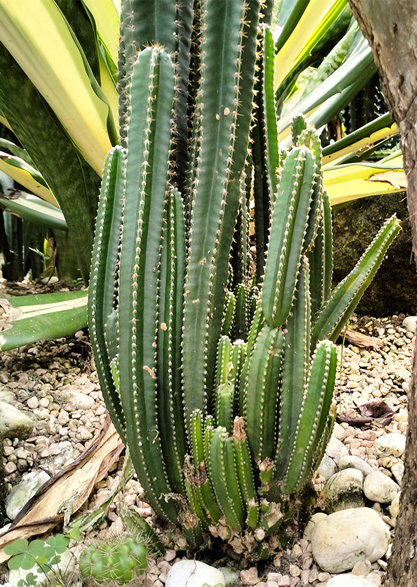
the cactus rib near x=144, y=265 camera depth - 877 mm
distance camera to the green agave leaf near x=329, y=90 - 1492 mm
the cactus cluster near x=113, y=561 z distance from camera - 883 mm
